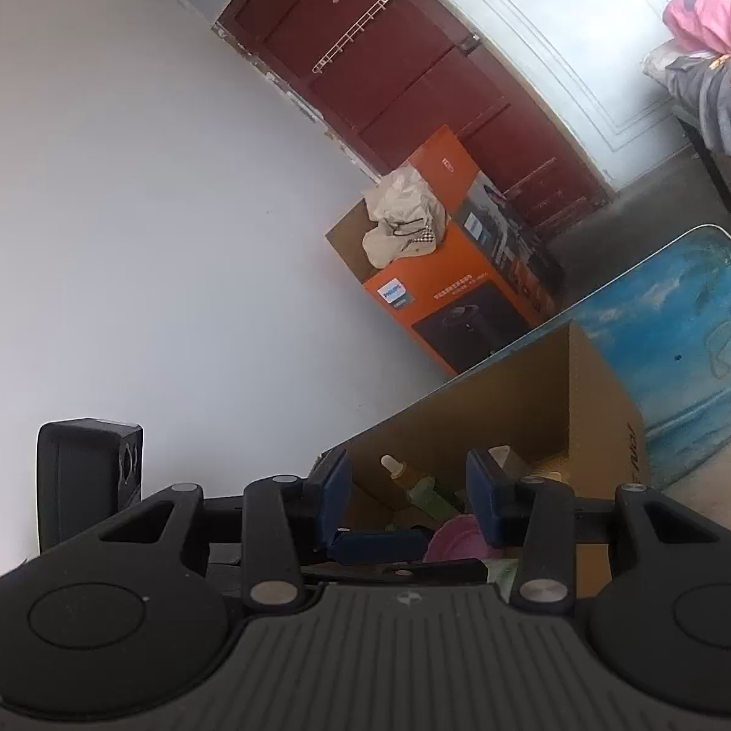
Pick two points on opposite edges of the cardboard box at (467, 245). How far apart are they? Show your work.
Physical size ≈ 54.5 cm
Edge pixels: (388, 309), (511, 210)
Size in pixels = √((511 - 388)² + (309 - 210)²) = 158 px
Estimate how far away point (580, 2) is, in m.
1.325
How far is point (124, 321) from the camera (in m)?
0.953
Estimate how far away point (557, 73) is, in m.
1.541
